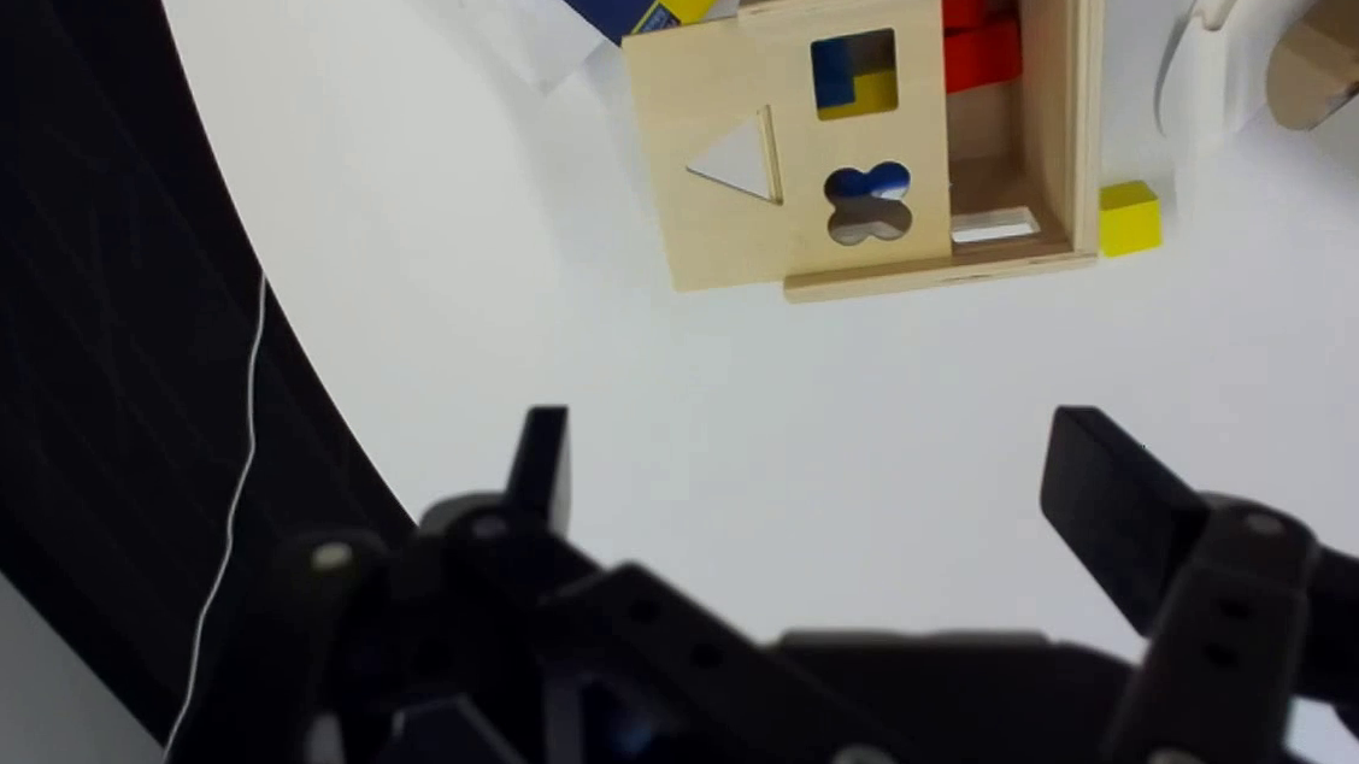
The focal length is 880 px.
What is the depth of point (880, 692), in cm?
8.9
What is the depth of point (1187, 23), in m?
0.473
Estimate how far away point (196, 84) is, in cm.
55.6
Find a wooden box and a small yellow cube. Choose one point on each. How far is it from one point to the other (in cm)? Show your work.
Wooden box: pixel (993, 145), depth ≈ 48.7 cm
Small yellow cube: pixel (1131, 207), depth ≈ 50.9 cm
Gap across the image ≈ 9.4 cm
Depth gap = 50.9 − 48.7 = 2.2 cm
Total distance = √(gap across the image² + depth gap²) = √(9.4² + 2.2²) = 9.7 cm
